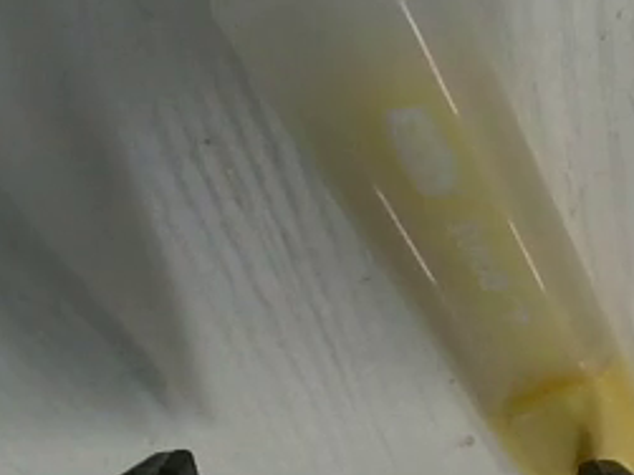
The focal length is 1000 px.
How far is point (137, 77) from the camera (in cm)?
11.2
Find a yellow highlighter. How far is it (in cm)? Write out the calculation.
Position in the image: (438, 228)
Opposite edges: (360, 228), (525, 145)
Span in the image = sqrt((525 - 360)^2 + (228 - 145)^2) = 185 px
Actual span: about 2.3 cm
Distance = focal length * actual span / span in the image = 1000 * 2.3 / 185 = 12.4 cm
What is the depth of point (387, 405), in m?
0.16
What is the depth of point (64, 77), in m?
0.11
